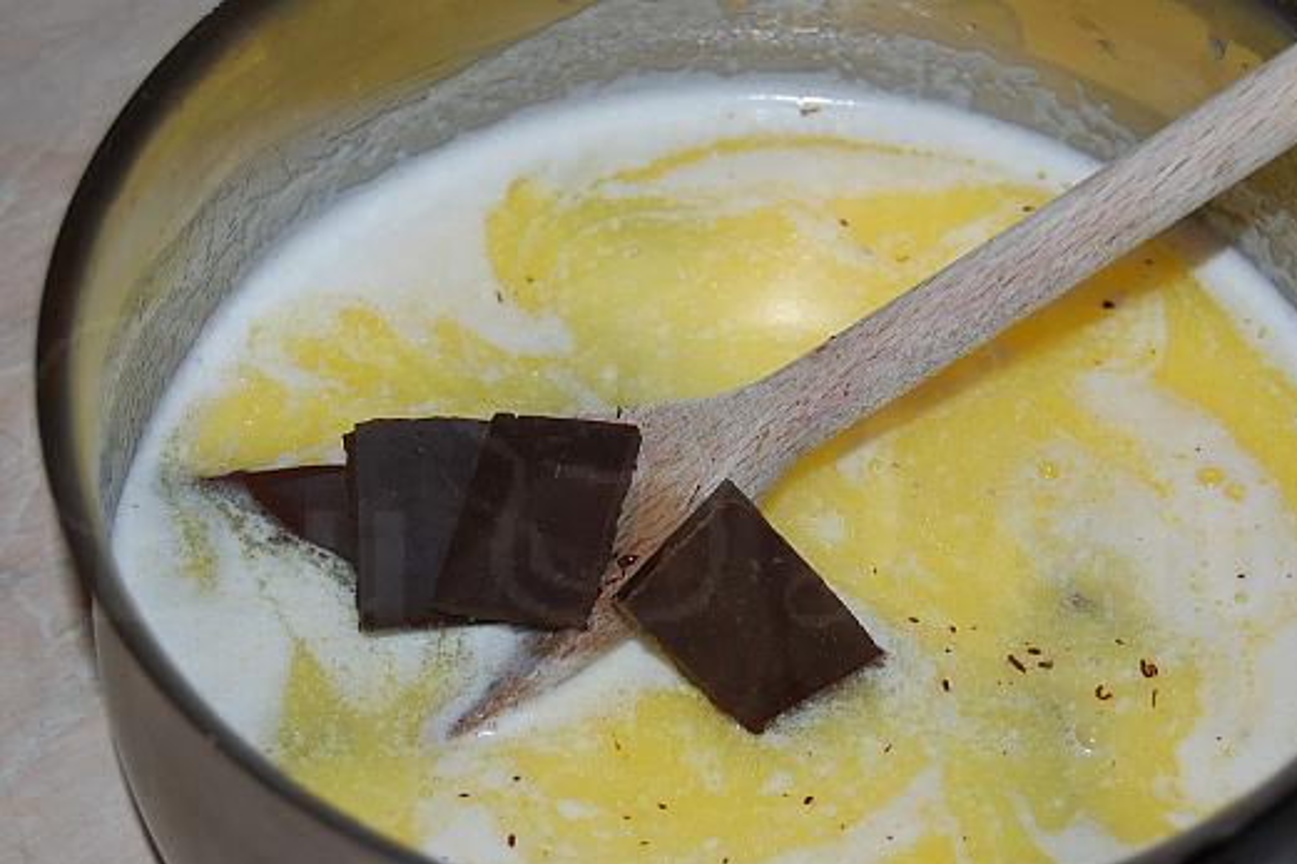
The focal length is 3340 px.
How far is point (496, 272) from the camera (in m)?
0.503
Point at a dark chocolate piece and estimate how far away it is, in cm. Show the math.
Position in the image: (745, 613)
Edge pixels: (665, 544), (827, 685)
Size in the image = sqrt((827 - 665)**2 + (685 - 544)**2) = 215 px
Real size ~ 2.8 cm
Distance = focal length * real size / size in the image = 3340 * 2.8 / 215 = 43.5 cm
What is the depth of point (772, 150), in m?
0.528
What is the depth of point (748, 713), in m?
0.437
